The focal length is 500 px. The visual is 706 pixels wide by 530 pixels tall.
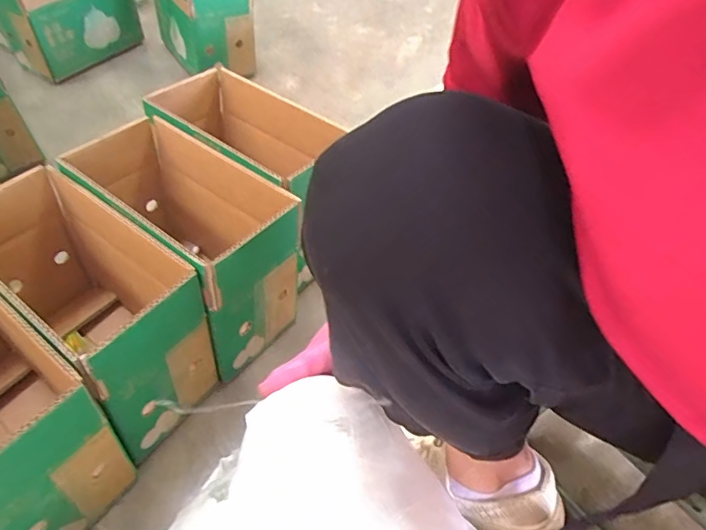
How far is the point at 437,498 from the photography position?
0.44 meters

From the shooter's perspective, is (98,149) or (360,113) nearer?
(98,149)

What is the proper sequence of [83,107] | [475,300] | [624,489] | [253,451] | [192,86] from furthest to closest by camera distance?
[83,107] → [192,86] → [624,489] → [253,451] → [475,300]

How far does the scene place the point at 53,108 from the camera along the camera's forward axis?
0.98m

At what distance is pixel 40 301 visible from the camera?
64.4 centimetres

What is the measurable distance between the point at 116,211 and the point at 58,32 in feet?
2.45

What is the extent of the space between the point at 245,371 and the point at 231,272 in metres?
0.19

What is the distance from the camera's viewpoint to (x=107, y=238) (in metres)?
0.58

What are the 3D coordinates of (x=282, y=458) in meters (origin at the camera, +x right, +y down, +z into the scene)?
(-0.062, 0.168, 0.430)

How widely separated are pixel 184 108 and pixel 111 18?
610 millimetres

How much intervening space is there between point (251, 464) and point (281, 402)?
0.06m

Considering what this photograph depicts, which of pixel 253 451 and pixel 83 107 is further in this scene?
pixel 83 107

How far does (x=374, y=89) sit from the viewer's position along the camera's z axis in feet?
3.77

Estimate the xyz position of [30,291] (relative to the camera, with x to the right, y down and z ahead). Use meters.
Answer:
(-0.426, 0.035, 0.628)

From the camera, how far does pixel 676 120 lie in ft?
0.56

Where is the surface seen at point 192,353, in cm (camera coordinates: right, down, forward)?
(-18.0, 10.0, 54.9)

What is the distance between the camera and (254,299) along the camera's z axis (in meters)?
0.58

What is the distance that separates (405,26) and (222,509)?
1.29m

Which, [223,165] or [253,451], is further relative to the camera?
[223,165]

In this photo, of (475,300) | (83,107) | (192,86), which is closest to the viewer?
(475,300)

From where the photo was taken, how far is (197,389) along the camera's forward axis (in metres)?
0.59

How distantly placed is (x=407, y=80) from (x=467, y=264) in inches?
40.12

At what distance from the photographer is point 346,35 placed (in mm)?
1334
